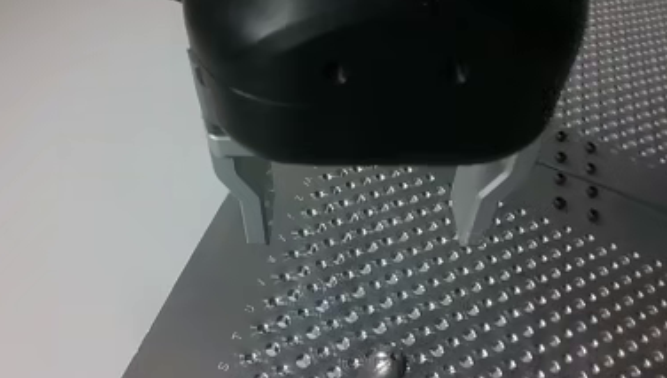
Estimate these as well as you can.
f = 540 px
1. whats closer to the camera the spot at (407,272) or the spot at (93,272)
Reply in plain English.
the spot at (93,272)
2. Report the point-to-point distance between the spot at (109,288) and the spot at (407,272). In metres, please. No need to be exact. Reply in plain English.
It comes to 0.20 meters.
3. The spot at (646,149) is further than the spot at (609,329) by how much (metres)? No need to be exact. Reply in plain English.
Just about 0.15 meters.
